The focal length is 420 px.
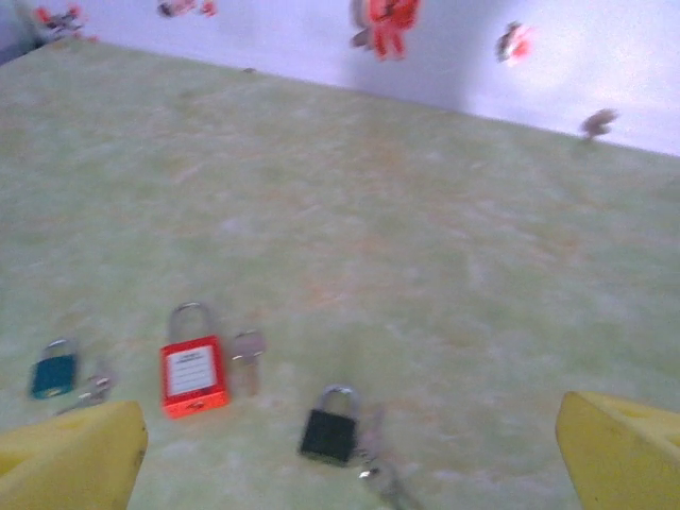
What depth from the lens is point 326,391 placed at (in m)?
0.287

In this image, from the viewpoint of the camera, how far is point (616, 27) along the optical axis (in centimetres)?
44.3

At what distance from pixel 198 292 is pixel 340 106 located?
33.7 cm

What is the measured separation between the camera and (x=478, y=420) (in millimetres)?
279

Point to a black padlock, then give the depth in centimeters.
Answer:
[329, 431], 25.9 centimeters

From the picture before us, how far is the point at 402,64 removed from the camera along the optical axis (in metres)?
0.544

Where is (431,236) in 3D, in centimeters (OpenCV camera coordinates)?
(8.5, -1.9, 39.7)

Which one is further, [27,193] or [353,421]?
[27,193]

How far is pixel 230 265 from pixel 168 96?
12.93 inches

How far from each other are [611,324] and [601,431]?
30.4cm

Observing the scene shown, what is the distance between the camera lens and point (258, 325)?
32.2 cm

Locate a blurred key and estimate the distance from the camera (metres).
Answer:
(380, 483), 0.250 metres

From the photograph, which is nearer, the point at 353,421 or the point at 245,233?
the point at 353,421

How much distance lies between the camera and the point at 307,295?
34.4cm

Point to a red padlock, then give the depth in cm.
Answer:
[193,373], 27.2 cm

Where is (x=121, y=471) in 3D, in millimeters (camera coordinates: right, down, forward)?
(-45, 44, 84)

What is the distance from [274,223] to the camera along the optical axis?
399 mm

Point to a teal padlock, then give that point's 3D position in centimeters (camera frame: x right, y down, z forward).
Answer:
(53, 374), at (-19.6, 8.0, 27.7)

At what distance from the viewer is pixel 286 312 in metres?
0.331

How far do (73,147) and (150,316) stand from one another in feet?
0.908

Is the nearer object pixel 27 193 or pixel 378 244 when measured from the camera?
pixel 378 244
